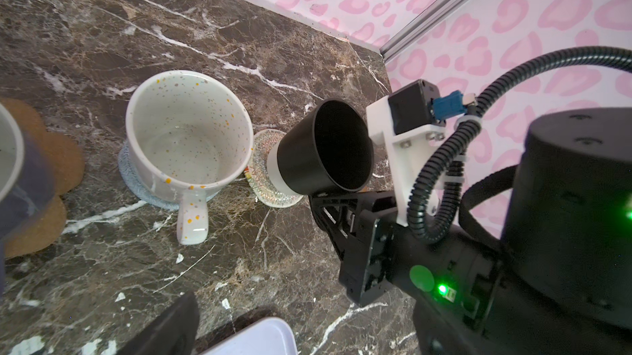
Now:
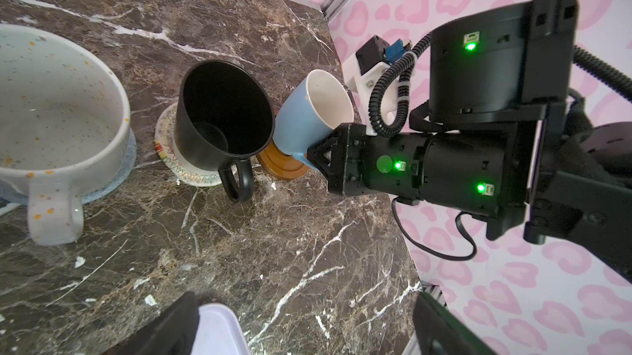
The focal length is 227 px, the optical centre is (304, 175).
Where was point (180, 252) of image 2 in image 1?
[252, 263]
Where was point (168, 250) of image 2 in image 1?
[244, 260]
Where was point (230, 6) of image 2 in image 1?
[309, 48]
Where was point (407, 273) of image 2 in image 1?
hidden
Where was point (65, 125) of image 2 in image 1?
[185, 141]
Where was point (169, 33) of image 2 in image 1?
[262, 69]
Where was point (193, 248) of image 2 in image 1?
[262, 261]
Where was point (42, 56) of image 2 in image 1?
[198, 92]
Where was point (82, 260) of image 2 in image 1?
[181, 257]
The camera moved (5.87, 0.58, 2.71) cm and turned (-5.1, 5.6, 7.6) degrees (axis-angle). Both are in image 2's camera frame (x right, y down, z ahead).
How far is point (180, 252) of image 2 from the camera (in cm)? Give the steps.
Same point in image 1: (252, 263)
Lens distortion: small
Without the rotation = (252, 263) rotated by (5.1, -5.6, -7.6) degrees = (241, 250)
Shift in x = 241 − 180 = 61 px
Pixels from centre = 241 − 304 = -63 px
Depth = (focal length × move right − pixels from centre × move ahead) / shift = (227 × 5.87 − (-63) × 2.71) / 61 = (1332.49 − (-170.73)) / 61 = 1503.22 / 61 = 24.6 cm
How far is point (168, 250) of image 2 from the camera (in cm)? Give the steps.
Same point in image 1: (244, 260)
Lens distortion: small
Without the rotation = (244, 260) rotated by (5.1, -5.6, -7.6) degrees = (232, 248)
Shift in x = 232 − 168 = 64 px
Pixels from centre = 232 − 304 = -72 px
Depth = (focal length × move right − pixels from centre × move ahead) / shift = (227 × 5.87 − (-72) × 2.71) / 64 = (1332.49 − (-195.12)) / 64 = 1527.61 / 64 = 23.9 cm
